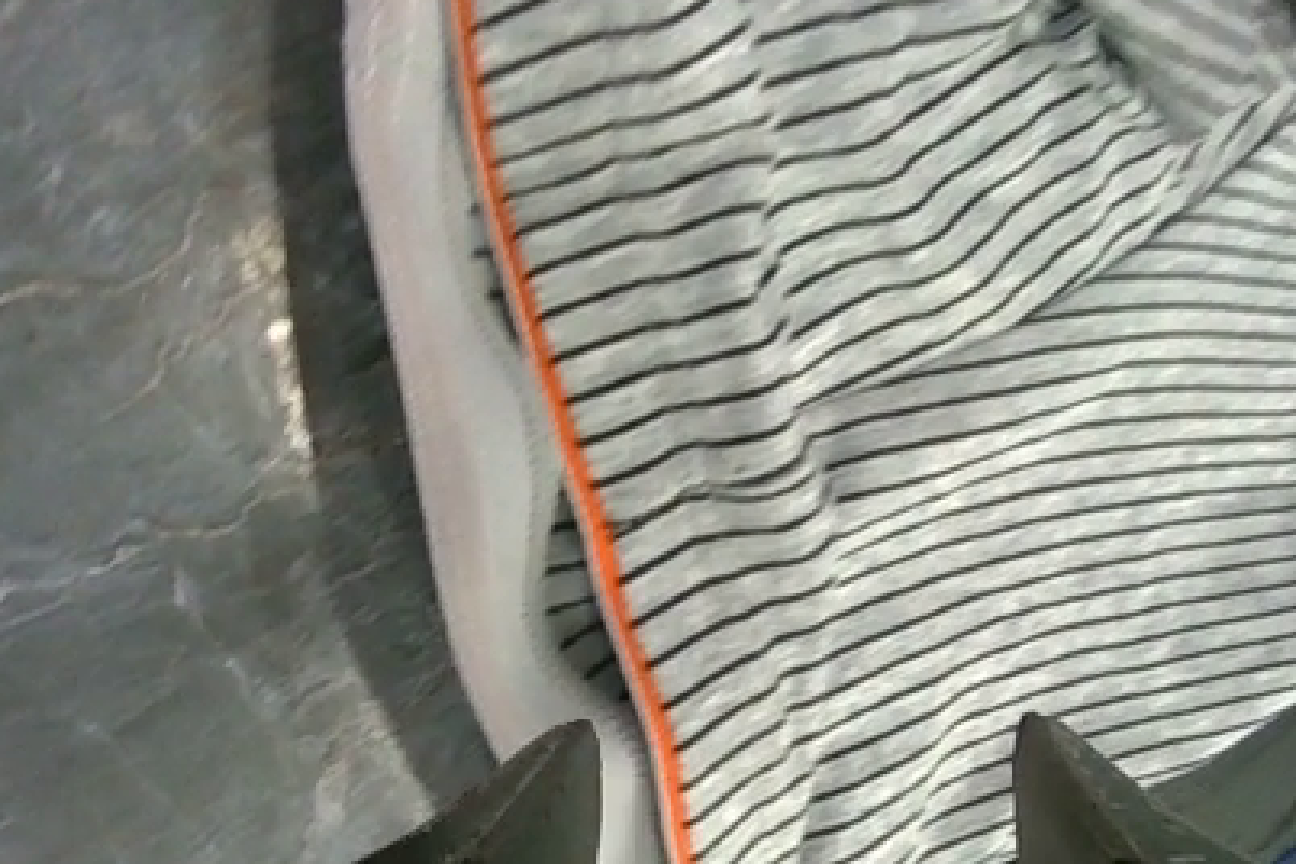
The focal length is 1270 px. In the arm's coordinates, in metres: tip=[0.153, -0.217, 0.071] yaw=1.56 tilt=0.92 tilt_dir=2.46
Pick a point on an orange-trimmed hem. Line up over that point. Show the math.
Orange-trimmed hem: pixel (601, 559)
Where the gripper would land: (582, 666)
Offset right in the image ≈ 0.002 m
Offset up in the image ≈ 0.016 m
Image right, in the arm's axes = (cos(yaw), sin(yaw)) = (cos(1.56), sin(1.56)) = (0.011, 1.000)
Image up, in the arm's axes = (-sin(yaw), cos(yaw)) = (-1.000, 0.011)
Move = offset right * image right + offset up * image up = 0.002 * (0.011, 1.000) + 0.016 * (-1.000, 0.011) = (-0.016, 0.002) m
Target = tip + move = (0.153, -0.217) + (-0.016, 0.002) = (0.137, -0.215) m
Distance to move = sqrt((-0.016)^2 + 0.002^2) = 0.016 m
Already lined up (within 0.02 m)? 0.016 < 0.02, so yes
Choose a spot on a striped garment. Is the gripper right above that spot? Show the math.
Striped garment: pixel (933, 204)
Where the gripper would land: (582, 666)
Offset right in the image ≈ 0.077 m
Offset up in the image ≈ 0.072 m
Image right, in the arm's axes = (cos(yaw), sin(yaw)) = (cos(1.56), sin(1.56)) = (0.011, 1.000)
Image up, in the arm's axes = (-sin(yaw), cos(yaw)) = (-1.000, 0.011)
Move = offset right * image right + offset up * image up = 0.077 * (0.011, 1.000) + 0.072 * (-1.000, 0.011) = (-0.071, 0.078) m
Target = tip + move = (0.153, -0.217) + (-0.071, 0.078) = (0.082, -0.139) m
Distance to move = sqrt((-0.071)^2 + 0.078^2) = 0.105 m
Lined up (within 0.02 m)? 0.105 >= 0.02, so no
